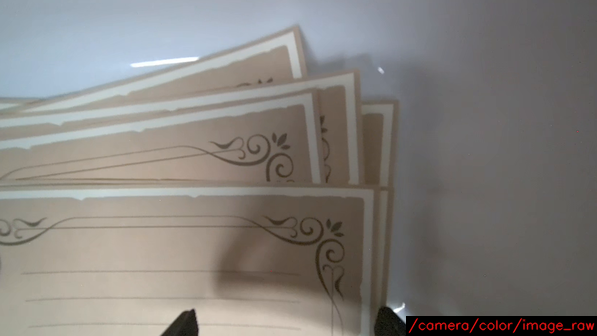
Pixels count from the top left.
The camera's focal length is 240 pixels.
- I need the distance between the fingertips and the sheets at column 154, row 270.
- Around 5.9 cm, I'd say.
